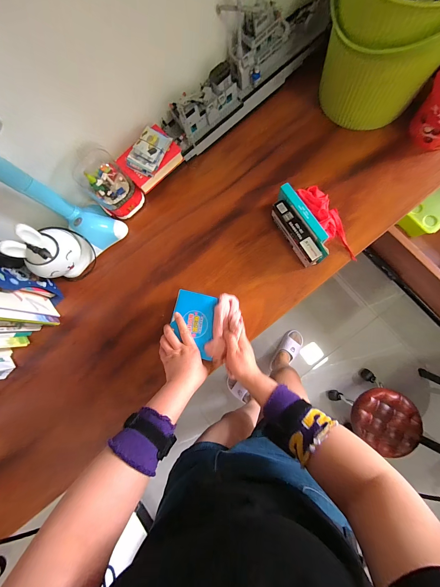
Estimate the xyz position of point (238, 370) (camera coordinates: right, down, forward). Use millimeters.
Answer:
(35, 144, 447)

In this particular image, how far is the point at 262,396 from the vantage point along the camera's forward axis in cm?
41.6

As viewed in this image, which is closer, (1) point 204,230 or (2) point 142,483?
(2) point 142,483

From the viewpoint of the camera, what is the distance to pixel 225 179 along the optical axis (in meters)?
0.643

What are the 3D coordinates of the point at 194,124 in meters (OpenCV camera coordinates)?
(-0.062, -0.410, 0.582)

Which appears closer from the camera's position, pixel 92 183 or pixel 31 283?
pixel 92 183

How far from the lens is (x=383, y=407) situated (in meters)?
1.018

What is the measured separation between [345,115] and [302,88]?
0.474 feet

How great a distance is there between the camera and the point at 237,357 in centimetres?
45.2

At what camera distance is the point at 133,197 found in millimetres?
623

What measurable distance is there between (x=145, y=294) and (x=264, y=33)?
0.641 m

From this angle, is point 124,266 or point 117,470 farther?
point 124,266

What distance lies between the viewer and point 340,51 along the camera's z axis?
50.3 centimetres

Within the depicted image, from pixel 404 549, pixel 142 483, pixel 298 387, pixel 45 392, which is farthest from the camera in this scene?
pixel 298 387

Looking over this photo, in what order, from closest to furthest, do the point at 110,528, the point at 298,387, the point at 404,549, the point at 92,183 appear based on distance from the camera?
the point at 404,549 → the point at 110,528 → the point at 92,183 → the point at 298,387

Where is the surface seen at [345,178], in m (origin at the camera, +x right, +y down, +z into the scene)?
(0.314, -0.288, 0.600)

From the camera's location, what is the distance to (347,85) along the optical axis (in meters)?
0.527

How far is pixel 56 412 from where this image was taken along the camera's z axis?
25.12 inches

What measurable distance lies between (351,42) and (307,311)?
59.60 inches

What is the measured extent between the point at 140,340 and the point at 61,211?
1.155ft

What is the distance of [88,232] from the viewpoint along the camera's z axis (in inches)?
23.83

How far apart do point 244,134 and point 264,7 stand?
0.220 metres

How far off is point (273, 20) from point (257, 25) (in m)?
0.043
